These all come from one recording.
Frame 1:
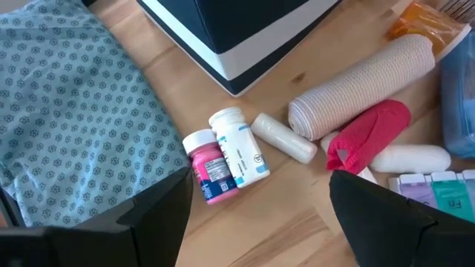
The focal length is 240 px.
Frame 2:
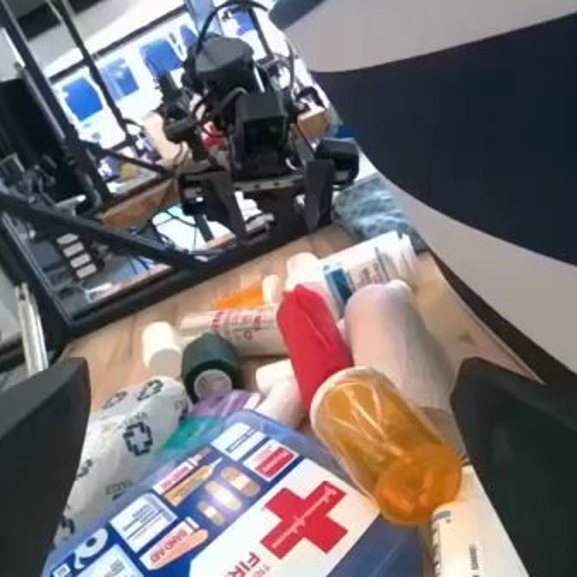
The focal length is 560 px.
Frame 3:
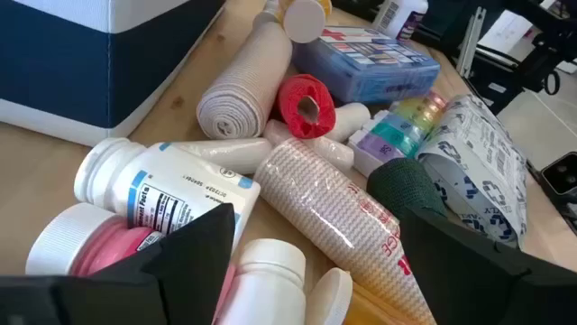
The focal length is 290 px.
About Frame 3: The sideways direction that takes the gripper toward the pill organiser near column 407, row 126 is right.
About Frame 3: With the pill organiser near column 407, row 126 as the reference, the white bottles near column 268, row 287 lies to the left in the picture.
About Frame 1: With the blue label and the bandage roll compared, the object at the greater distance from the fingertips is the bandage roll.
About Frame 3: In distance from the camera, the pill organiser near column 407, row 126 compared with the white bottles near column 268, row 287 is farther.
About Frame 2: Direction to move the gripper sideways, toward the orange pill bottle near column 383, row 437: right.
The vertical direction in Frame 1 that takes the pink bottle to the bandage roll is up.
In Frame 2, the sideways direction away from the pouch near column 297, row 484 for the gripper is left.
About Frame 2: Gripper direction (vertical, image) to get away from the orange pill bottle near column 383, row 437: up.
